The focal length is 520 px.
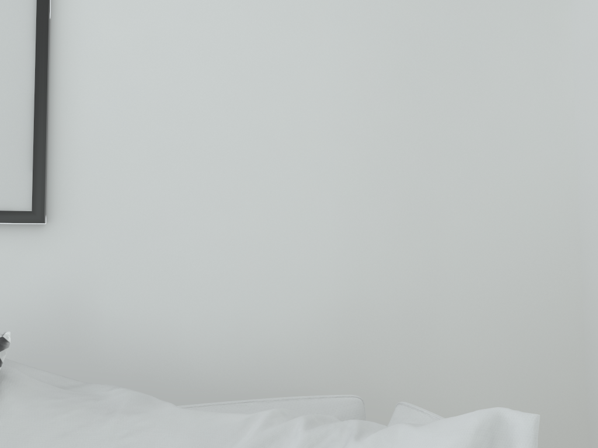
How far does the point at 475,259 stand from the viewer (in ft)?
3.71

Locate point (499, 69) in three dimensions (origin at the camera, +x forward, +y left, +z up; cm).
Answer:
(118, -46, 35)

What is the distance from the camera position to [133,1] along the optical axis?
0.94 metres

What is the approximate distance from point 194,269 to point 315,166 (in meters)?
0.31

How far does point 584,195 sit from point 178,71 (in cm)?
95

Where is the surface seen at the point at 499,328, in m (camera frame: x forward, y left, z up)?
(1.14, -0.44, -0.23)

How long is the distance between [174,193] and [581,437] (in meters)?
1.06

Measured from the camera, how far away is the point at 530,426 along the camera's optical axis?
409 mm

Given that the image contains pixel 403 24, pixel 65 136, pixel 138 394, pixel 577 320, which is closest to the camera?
pixel 138 394

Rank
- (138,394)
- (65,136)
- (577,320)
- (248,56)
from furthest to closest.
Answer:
(577,320) → (248,56) → (65,136) → (138,394)

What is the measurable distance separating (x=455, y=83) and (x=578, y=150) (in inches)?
14.1

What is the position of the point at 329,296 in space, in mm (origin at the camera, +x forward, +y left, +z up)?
(1022, -59, -144)

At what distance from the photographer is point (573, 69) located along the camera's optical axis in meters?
1.25

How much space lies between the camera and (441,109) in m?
1.13

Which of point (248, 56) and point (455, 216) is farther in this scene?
point (455, 216)

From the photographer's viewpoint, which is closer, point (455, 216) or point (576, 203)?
point (455, 216)

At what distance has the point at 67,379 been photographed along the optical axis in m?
0.59

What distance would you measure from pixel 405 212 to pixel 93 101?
64cm

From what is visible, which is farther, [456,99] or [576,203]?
[576,203]

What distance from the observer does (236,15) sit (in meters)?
1.00

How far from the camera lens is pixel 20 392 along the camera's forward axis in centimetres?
53

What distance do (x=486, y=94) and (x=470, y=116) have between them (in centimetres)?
7

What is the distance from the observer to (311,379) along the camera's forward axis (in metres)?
1.00
